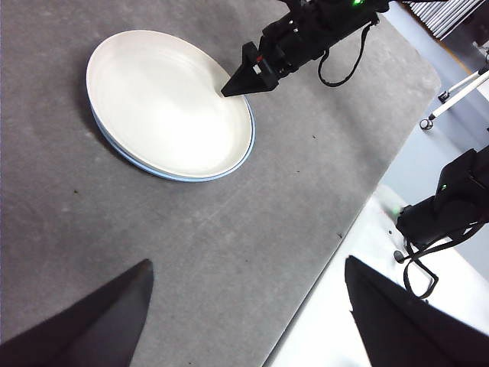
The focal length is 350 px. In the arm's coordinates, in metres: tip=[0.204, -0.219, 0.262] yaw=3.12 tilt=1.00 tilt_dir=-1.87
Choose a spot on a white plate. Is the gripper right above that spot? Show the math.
White plate: pixel (165, 99)
Spot straight below the gripper: (145, 356)
Offset right in the picture ≈ -0.025 m (measured parallel to the ground, though from here the point appears right of the landing spot)
Offset up in the picture ≈ 0.290 m
Picture right, in the arm's axes = (cos(yaw), sin(yaw)) = (cos(3.12), sin(3.12)) = (-1.000, 0.022)
Picture up, in the arm's axes = (-sin(yaw), cos(yaw)) = (-0.022, -1.000)
Move = offset right × picture right + offset up × picture up = -0.025 × (-1.000, 0.022) + 0.290 × (-0.022, -1.000) = (0.019, -0.291) m
Target = tip + move = (0.204, -0.219) + (0.019, -0.291) = (0.223, -0.510) m
Distance to move = √(0.019² + (-0.291)²) = 0.292 m
Lined up (within 0.02 m)? 0.292 ≥ 0.02, so no
